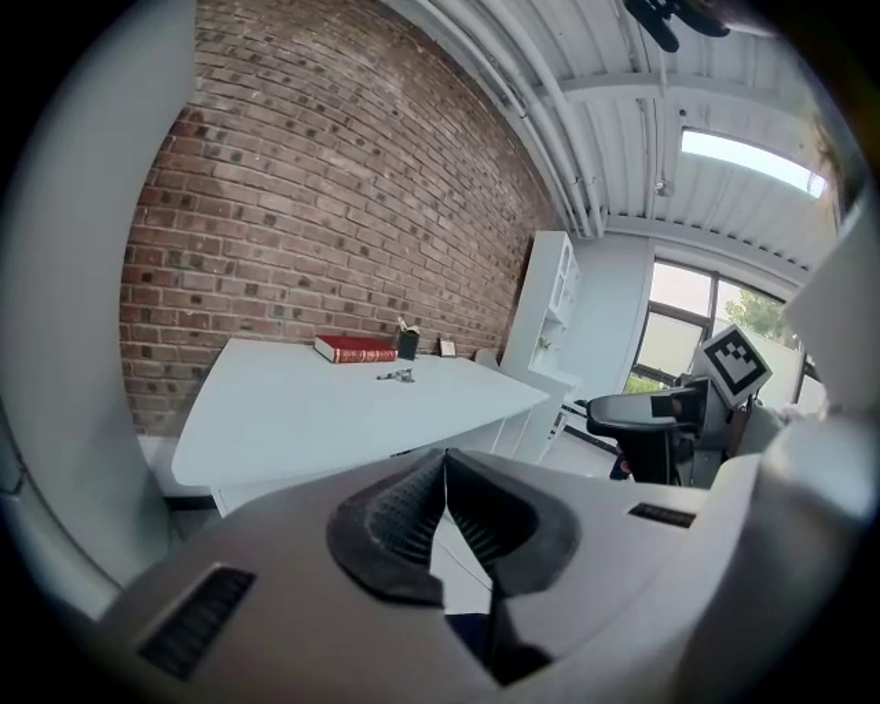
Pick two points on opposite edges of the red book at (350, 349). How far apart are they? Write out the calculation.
Actual size ≈ 28.7 cm
Edge pixels: (315, 349), (395, 349)
Size in pixels = 395 − 315 = 80 px
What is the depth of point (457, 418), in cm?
48.8
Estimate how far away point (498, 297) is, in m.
1.495
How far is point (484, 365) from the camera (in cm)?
148.8
